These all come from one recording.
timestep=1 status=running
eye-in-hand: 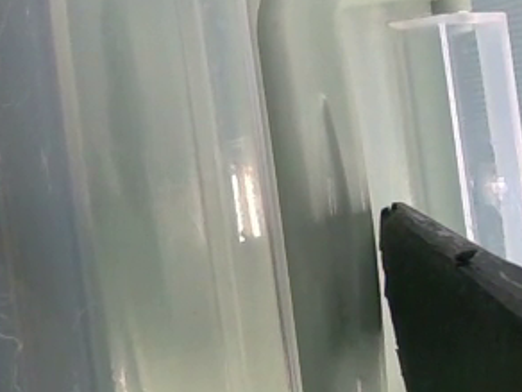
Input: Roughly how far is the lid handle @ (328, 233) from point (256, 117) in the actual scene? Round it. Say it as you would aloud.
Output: Three centimetres.
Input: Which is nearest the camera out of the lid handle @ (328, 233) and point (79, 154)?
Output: Point (79, 154).
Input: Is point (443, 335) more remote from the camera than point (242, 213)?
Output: No.
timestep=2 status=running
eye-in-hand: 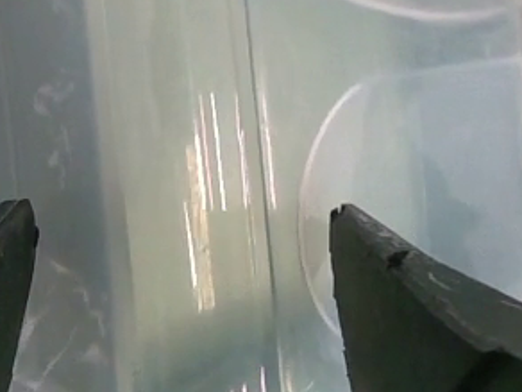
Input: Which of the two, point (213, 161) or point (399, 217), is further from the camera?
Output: Point (399, 217).
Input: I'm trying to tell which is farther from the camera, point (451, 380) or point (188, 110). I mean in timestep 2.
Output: Point (188, 110).
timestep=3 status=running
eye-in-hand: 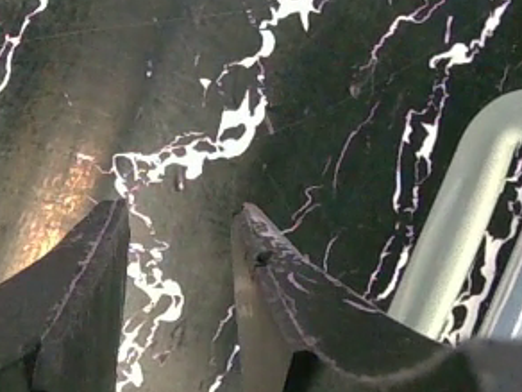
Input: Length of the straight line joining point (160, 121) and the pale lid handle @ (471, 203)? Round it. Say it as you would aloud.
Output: Eleven centimetres.
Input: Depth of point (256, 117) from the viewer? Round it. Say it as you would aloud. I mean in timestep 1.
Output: Fifteen centimetres.
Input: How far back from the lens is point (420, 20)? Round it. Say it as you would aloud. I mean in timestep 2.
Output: Eighteen centimetres.
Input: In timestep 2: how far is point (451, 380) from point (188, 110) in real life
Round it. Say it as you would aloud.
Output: Seven centimetres.
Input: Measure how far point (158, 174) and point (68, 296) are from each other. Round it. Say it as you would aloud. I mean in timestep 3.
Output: Seventeen centimetres.
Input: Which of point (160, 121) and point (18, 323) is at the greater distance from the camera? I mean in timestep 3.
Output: Point (160, 121).
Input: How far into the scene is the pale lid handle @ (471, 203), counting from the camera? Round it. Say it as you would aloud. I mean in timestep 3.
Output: Twenty centimetres.
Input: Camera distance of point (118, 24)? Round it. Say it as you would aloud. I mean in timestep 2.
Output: Thirteen centimetres.
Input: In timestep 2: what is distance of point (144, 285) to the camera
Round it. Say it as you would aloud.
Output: Thirteen centimetres.
